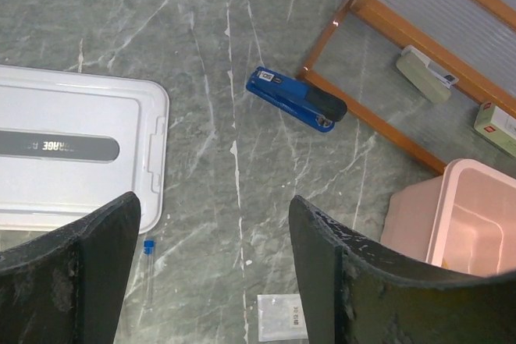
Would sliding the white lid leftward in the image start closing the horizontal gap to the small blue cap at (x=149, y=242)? no
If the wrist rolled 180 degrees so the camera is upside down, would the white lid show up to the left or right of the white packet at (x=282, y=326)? right
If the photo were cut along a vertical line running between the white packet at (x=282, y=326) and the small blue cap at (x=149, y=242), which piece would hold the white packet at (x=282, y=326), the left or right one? right
